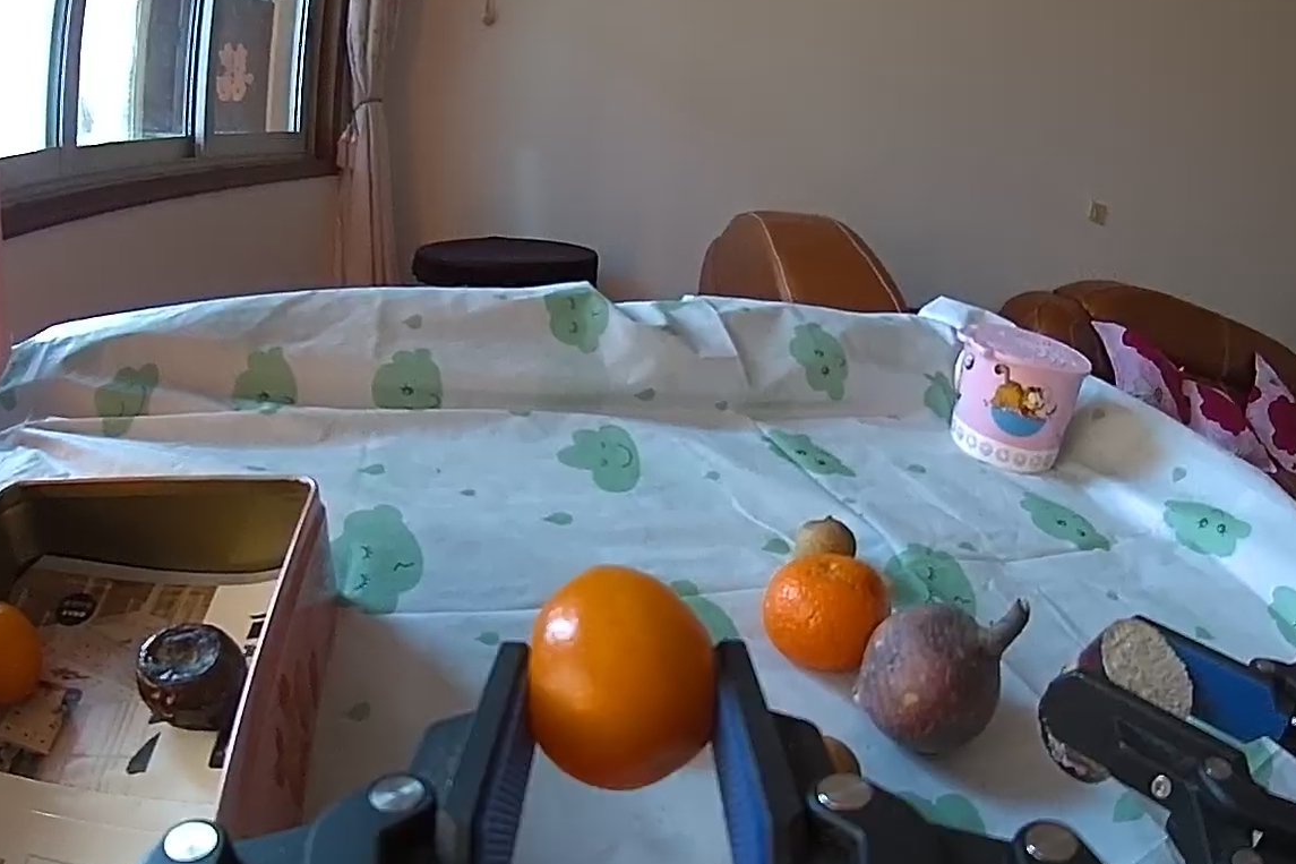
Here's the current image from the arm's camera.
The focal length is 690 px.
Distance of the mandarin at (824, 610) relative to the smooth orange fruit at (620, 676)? Roughly 0.140 m.
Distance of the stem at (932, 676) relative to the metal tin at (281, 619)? Roughly 0.185 m.
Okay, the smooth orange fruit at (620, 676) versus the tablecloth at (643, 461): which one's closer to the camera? The smooth orange fruit.
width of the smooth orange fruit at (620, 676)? Roughly 0.030 m.
